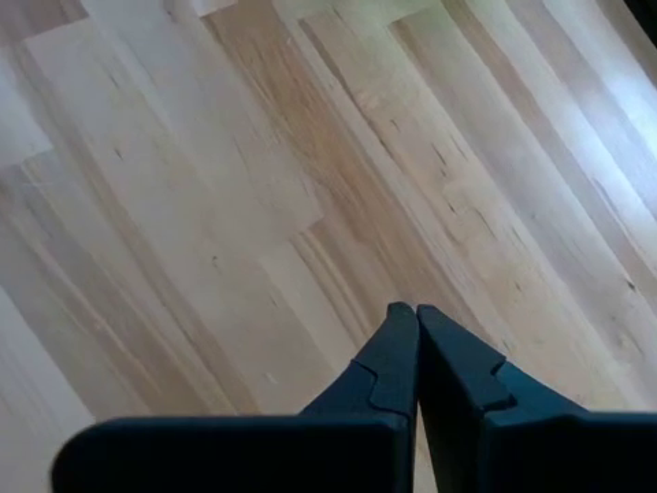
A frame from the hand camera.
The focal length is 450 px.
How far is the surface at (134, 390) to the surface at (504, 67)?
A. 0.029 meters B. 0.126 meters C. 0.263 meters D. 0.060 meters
C.
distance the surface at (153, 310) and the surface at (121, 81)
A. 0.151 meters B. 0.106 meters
B.
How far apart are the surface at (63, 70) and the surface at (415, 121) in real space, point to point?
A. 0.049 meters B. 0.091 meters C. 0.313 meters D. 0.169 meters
D.
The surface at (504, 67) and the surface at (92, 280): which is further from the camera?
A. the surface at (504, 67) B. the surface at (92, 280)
A.
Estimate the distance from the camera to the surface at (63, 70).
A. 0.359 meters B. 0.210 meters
B.
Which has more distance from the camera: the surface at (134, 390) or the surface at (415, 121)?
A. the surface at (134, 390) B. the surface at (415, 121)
B.
